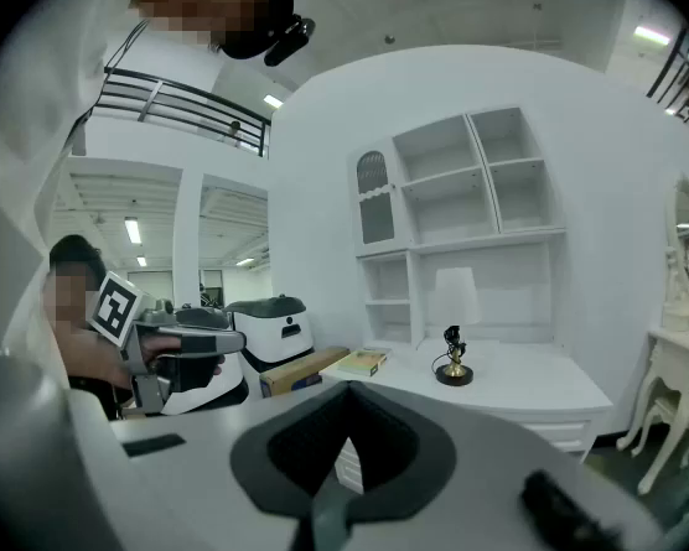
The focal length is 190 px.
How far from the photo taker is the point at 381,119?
3.893 feet

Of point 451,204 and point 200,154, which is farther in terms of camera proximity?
point 200,154

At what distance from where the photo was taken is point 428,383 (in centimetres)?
54.5

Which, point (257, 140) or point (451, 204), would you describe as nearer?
point (451, 204)

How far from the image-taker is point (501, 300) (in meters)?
0.798

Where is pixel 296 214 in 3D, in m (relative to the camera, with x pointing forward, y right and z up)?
(1.746, -0.458, 0.588)

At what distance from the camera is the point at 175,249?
4.364ft

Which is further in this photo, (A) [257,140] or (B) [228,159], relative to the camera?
(A) [257,140]

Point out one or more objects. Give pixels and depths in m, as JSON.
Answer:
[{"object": "lamp", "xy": [452, 359], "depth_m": 0.552}]

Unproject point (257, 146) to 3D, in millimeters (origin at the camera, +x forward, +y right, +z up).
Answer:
(2281, -1240, 1855)

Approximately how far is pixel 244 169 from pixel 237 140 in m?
0.779

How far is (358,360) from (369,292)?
430 mm

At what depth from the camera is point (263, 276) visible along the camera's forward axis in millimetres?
4616

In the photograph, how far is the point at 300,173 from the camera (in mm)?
1727

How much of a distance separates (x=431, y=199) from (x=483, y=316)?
0.722m

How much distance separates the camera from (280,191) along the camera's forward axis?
1939 mm

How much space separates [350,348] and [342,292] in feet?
1.408

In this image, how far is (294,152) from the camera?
1.803 meters
